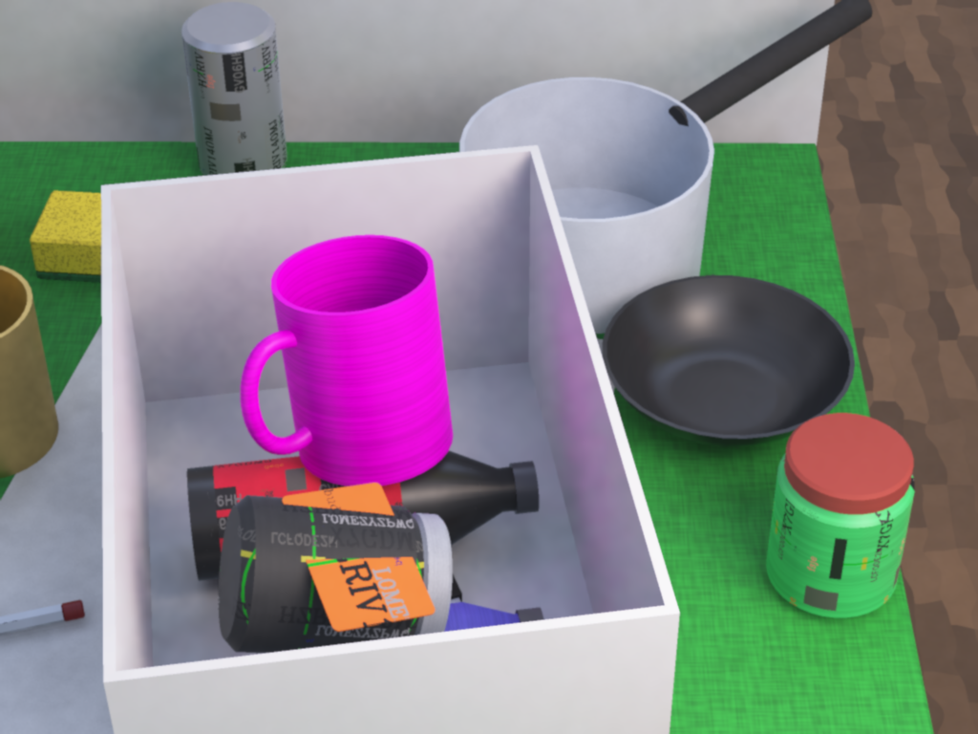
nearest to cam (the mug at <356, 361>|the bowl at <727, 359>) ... The mug
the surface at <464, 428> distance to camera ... 1.23 meters
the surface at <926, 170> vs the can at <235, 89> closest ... The can at <235, 89>
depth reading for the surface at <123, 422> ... 1.05 meters
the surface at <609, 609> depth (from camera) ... 1.05 meters
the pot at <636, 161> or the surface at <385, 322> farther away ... The pot at <636, 161>
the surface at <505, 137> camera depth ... 1.37 meters
